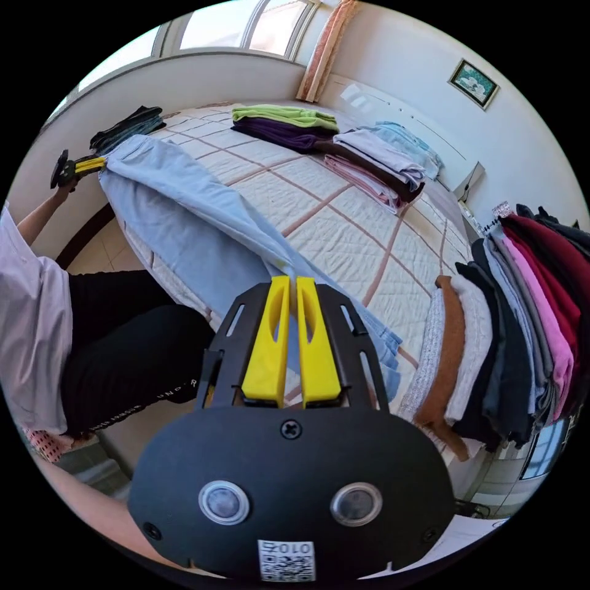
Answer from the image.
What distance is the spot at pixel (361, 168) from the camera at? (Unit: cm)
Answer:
about 40.6 centimeters
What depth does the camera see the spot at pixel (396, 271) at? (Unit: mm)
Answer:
about 348 millimeters
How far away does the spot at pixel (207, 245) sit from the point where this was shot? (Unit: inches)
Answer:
about 10.2 inches
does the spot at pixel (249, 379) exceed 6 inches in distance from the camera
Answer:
no
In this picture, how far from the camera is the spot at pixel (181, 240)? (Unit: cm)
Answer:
about 26.2 centimeters
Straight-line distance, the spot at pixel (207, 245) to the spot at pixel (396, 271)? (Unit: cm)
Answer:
about 38.7 centimeters
